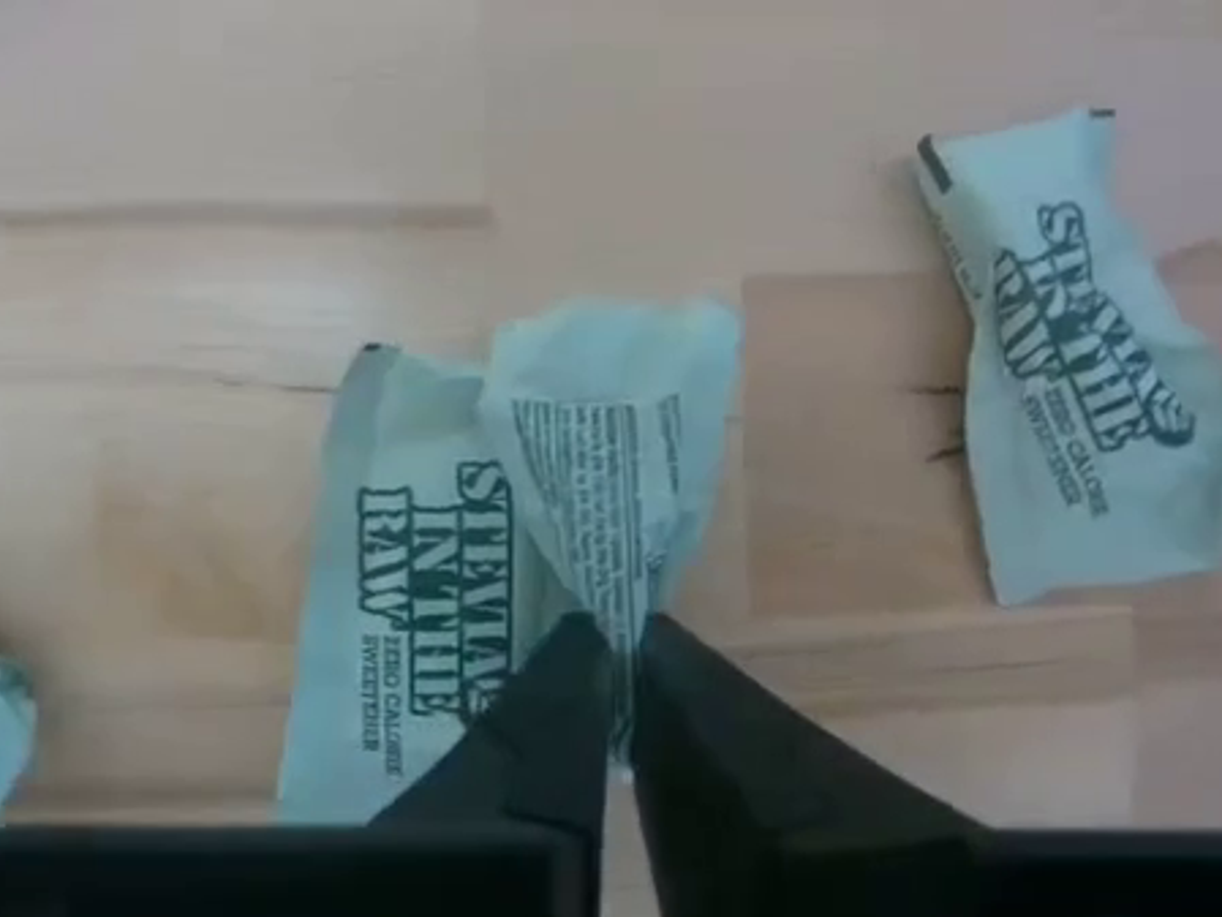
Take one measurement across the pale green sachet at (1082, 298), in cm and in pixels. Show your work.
Physical size ≈ 6.0 cm
Edge pixels: (1051, 121), (1133, 579)
Size in pixels = √((1133 - 1051)² + (579 - 121)²) = 465 px
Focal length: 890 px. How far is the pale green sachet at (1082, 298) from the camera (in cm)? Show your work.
Distance = focal length · physical size / size in pixels = 890 · 6.0 / 465 = 11.5 cm
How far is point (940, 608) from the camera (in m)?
0.116
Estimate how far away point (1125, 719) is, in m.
0.118
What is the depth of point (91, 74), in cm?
10.6
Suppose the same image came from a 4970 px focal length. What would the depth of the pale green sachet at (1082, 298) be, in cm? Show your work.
Distance = focal length · physical size / size in pixels = 4970 · 6.0 / 465 = 64.1 cm
